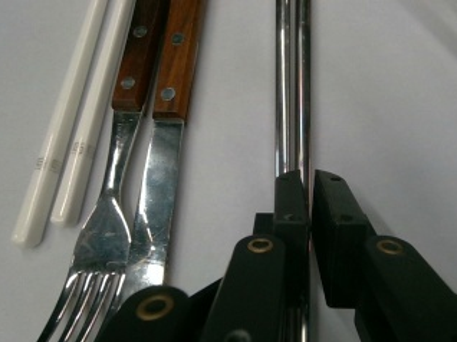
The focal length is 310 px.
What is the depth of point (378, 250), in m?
0.066
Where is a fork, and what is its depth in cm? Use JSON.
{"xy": [91, 295], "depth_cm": 10.8}
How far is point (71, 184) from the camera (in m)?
0.121
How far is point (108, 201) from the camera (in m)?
0.119
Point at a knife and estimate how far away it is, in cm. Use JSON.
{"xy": [147, 259], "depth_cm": 11.2}
